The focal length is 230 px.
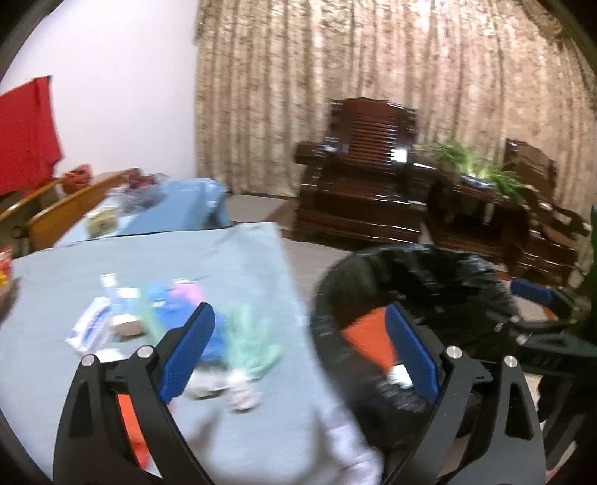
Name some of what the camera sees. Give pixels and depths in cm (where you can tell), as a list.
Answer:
- green wrapper (250,343): 23.5 cm
- blue wrapper (215,337)
- blue-grey tablecloth (243,268): 38.6 cm
- white packet (93,325)

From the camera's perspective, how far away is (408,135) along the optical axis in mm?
1486

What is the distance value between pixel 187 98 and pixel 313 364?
274.0 cm

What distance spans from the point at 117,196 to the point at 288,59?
1961 mm

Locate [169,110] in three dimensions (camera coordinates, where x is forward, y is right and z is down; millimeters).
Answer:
(1760, -1327, -1362)

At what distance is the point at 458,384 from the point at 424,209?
50.79 inches

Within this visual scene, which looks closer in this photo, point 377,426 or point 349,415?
point 377,426

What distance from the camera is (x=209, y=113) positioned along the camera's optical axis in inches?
82.67

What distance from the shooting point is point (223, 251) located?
0.433 meters

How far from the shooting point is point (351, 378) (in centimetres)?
18.3

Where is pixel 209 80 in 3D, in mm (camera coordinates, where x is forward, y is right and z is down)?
(1909, -1002, -1820)

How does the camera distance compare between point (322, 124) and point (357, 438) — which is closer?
point (357, 438)

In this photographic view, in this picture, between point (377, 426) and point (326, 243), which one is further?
point (326, 243)

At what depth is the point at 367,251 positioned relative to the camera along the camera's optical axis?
40.7cm

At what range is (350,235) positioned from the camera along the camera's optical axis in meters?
1.343

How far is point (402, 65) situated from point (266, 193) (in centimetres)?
187.2

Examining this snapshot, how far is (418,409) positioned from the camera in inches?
5.41

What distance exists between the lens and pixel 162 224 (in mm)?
571
